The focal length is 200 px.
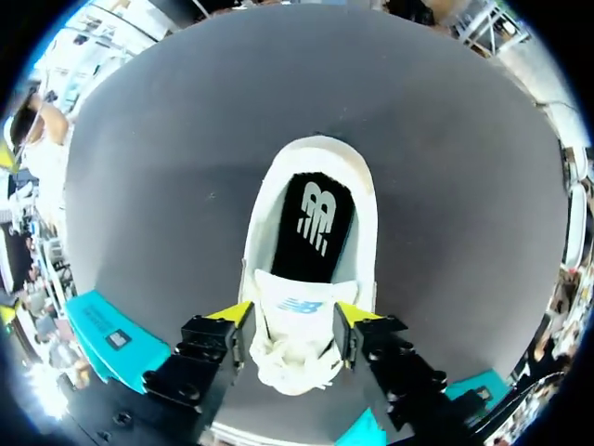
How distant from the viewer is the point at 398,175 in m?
0.186

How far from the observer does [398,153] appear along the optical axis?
183 millimetres

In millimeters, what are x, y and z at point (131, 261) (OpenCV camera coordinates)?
(-302, 62, 265)

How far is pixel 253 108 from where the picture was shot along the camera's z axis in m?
0.198

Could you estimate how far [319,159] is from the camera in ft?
0.300

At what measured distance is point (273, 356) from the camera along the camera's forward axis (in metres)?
0.147

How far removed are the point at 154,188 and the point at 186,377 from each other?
280 millimetres

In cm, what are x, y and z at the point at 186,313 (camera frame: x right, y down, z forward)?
(-17.3, 13.6, 25.6)

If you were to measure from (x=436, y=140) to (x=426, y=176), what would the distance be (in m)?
0.050

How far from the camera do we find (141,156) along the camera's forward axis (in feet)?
0.760

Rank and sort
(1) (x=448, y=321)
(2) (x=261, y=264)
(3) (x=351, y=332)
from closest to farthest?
(3) (x=351, y=332), (2) (x=261, y=264), (1) (x=448, y=321)

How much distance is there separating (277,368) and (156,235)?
24.6 centimetres

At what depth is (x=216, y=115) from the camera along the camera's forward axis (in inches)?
8.08

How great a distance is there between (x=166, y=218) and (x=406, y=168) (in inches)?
12.33

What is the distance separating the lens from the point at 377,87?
173 millimetres

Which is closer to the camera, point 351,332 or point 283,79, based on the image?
point 351,332

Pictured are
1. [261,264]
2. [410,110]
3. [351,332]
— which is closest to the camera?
[351,332]

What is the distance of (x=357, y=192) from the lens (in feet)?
0.340

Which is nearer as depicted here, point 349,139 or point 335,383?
point 349,139

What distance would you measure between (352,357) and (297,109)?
0.227 metres

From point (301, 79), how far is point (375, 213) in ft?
0.612

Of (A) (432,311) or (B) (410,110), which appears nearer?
(B) (410,110)

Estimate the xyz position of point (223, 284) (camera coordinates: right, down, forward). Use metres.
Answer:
(-0.093, 0.074, 0.235)
